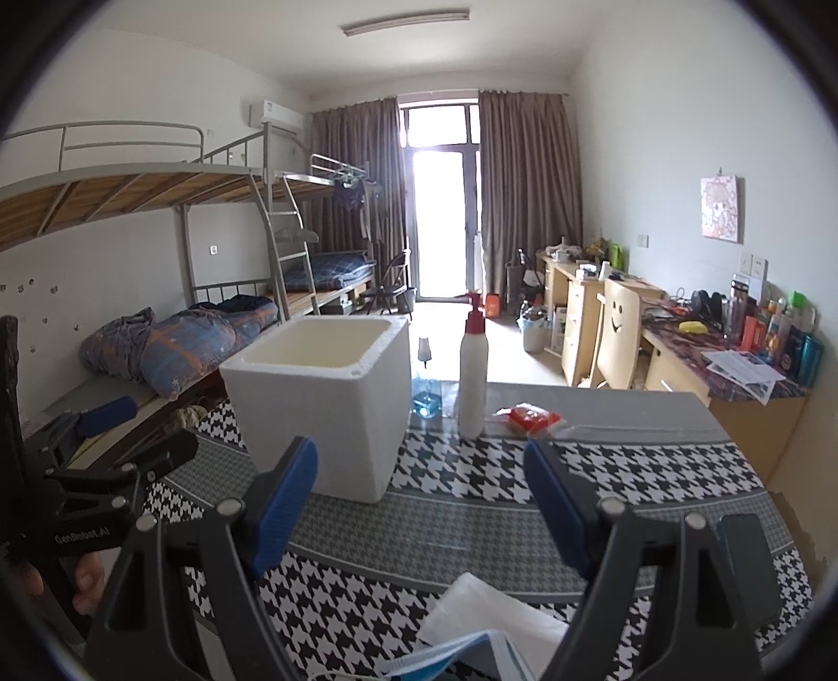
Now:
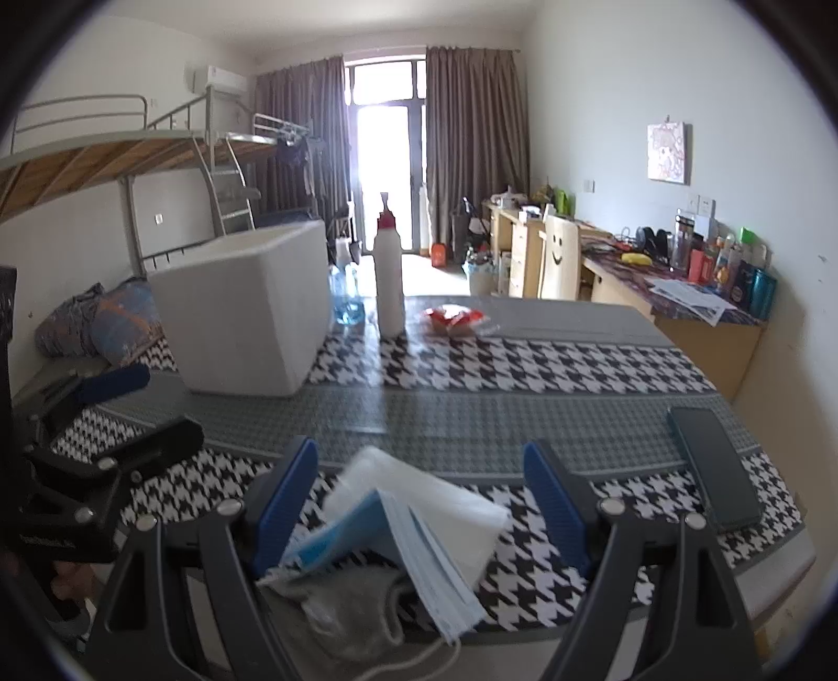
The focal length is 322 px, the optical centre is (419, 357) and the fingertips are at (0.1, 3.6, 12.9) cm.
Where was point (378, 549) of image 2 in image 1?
[469, 663]
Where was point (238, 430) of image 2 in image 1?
[322, 535]
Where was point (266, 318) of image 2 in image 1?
[359, 437]
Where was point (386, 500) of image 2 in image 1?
[492, 638]
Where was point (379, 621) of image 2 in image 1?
out of view
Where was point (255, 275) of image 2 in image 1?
[352, 400]
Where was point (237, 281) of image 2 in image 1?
[329, 400]
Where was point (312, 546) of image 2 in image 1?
[418, 669]
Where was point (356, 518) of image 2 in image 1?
[465, 652]
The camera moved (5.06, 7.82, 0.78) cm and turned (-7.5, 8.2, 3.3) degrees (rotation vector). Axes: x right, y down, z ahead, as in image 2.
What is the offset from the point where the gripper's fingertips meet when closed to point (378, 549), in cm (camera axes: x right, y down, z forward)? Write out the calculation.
In image 1: (469, 663)
Lens distortion: too large to triangulate
Estimated depth ≈ 17.3 cm
Right of the camera ≈ -2.6 cm
Down from the camera ≈ 11.9 cm
From the fingertips = (right, down, depth) - fingertips = (-2.6, 11.9, 17.3) - (0.1, 3.6, 12.9) = (-2.7, 8.3, 4.4) cm
If I closed now, would that point be between the fingertips? no
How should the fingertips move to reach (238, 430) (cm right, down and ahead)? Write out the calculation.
In image 1: (322, 535)
Lens distortion: too large to triangulate
Estimated depth ≈ 27.8 cm
Right of the camera ≈ -18.1 cm
Down from the camera ≈ 7.3 cm
From the fingertips = (right, down, depth) - fingertips = (-18.1, 7.3, 27.8) - (0.1, 3.6, 12.9) = (-18.2, 3.7, 14.9) cm
If I closed now, would that point be between the fingertips? no
